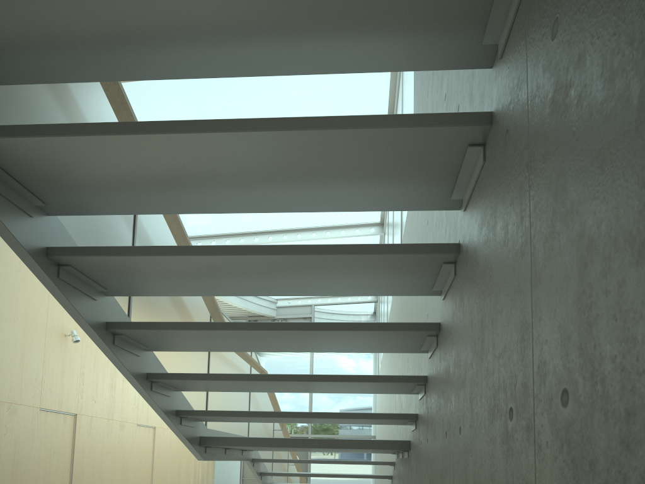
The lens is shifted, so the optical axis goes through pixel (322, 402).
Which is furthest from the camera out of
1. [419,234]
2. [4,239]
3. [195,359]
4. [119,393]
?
[119,393]

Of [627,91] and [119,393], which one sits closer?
[627,91]

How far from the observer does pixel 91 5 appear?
1248mm

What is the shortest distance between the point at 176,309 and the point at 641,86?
309 cm

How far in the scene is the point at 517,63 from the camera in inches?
46.3

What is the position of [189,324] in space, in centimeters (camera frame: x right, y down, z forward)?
(-60, -35, 242)

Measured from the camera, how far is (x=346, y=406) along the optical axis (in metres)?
15.7

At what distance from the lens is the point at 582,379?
800 millimetres

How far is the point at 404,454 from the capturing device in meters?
4.20

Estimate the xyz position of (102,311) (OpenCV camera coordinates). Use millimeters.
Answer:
(-995, -412, 2419)

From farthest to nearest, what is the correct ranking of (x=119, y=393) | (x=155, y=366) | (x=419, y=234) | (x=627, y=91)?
1. (x=119, y=393)
2. (x=419, y=234)
3. (x=155, y=366)
4. (x=627, y=91)

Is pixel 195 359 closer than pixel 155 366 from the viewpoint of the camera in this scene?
No

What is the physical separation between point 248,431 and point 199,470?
9205mm

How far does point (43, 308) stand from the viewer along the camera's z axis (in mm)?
7285

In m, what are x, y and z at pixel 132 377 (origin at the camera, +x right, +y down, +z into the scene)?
(-0.98, -0.13, 2.76)

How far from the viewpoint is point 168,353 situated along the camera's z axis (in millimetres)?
3296

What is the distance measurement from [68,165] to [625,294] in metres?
1.63

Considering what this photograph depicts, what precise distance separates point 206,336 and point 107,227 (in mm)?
678

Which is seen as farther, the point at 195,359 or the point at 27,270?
the point at 27,270

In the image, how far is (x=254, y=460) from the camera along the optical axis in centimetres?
568

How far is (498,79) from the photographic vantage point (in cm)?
135

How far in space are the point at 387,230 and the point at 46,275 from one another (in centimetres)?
816

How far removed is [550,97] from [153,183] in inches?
49.3
